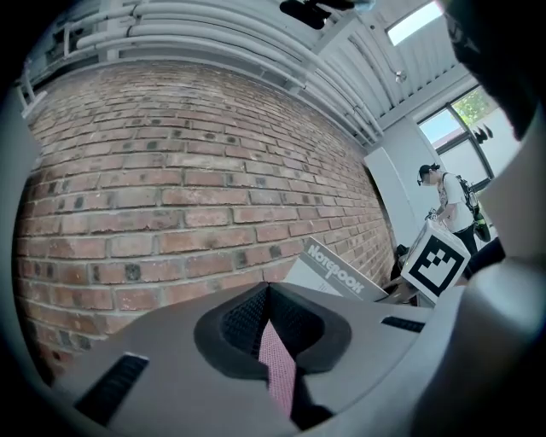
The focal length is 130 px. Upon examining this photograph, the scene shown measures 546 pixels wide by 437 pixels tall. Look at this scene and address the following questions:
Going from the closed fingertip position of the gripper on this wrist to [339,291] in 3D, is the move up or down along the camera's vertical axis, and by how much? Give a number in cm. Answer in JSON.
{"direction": "down", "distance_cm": 7.7}

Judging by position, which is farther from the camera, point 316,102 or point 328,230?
point 316,102

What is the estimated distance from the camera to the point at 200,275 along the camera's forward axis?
0.257m

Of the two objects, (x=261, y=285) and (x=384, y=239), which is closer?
(x=261, y=285)

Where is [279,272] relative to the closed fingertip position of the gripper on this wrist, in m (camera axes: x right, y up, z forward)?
(0.014, -0.105, 0.250)

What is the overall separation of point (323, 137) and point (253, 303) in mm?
1181

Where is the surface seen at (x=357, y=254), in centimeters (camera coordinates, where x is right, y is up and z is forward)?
(47.6, -20.0, 62.4)

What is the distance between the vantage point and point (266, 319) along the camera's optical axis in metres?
0.096

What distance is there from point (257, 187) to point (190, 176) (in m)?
0.203

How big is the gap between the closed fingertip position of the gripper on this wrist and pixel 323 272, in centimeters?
15.2

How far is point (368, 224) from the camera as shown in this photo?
2.702 feet

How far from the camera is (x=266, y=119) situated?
583mm

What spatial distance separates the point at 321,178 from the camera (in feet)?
2.115

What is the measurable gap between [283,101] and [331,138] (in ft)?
1.748

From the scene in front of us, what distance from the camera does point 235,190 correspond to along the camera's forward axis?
1.206ft

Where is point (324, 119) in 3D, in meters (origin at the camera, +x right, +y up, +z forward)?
(0.606, 1.147, 1.204)

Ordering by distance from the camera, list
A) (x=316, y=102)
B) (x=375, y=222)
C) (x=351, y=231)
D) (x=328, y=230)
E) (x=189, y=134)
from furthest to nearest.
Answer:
(x=316, y=102) → (x=375, y=222) → (x=351, y=231) → (x=328, y=230) → (x=189, y=134)

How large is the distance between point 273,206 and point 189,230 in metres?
0.259

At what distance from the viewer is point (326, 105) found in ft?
3.679

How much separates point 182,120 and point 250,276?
568 mm

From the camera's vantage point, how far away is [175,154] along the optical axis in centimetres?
30.2

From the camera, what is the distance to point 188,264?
25.2cm

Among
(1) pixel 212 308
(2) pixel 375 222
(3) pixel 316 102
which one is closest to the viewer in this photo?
(1) pixel 212 308

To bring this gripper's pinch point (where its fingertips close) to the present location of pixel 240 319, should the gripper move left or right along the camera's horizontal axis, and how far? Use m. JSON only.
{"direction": "left", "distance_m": 0.028}

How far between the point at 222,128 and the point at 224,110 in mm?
142

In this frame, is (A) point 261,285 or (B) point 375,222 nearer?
(A) point 261,285

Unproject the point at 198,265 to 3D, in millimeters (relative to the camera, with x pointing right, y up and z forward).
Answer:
(-168, -108, 262)
